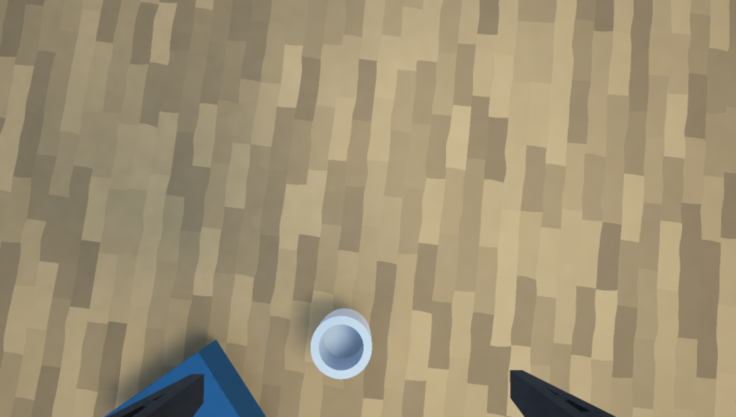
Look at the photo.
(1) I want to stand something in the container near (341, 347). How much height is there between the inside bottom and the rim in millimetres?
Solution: 19
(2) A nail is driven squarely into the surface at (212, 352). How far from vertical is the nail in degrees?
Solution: 90
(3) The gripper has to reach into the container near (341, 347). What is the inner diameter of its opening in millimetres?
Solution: 25
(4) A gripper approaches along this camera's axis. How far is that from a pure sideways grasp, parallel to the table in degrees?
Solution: 86
